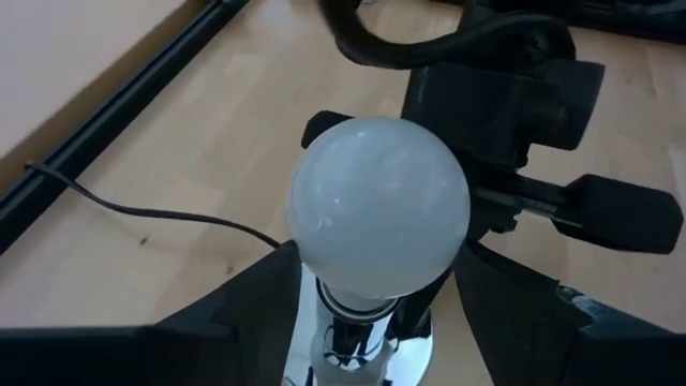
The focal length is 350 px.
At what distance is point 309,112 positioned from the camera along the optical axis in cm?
30.9

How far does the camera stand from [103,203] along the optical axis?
0.813 ft

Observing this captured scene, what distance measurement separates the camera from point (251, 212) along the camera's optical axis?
0.248 meters

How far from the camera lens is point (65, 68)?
33.5cm

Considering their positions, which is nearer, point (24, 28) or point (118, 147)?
point (118, 147)

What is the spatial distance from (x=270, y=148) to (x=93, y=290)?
0.504 feet

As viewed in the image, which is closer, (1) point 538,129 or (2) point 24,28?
(1) point 538,129

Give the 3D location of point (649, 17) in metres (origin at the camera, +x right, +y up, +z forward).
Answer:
(0.314, 0.185, 0.356)

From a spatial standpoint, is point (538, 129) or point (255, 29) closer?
point (538, 129)

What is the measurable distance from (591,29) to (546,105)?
1.167ft

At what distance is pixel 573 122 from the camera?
121 millimetres

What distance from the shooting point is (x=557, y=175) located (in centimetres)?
27.5

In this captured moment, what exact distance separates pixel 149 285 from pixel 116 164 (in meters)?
0.111

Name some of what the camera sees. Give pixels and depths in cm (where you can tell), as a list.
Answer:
- white lightbulb (381, 204): 9.6 cm
- thin black cord (161, 214)

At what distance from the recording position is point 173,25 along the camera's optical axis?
39.5 centimetres

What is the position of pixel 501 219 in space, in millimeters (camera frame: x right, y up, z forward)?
(64, -9, 142)

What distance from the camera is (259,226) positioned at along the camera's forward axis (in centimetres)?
24.2

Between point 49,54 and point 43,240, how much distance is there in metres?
0.225
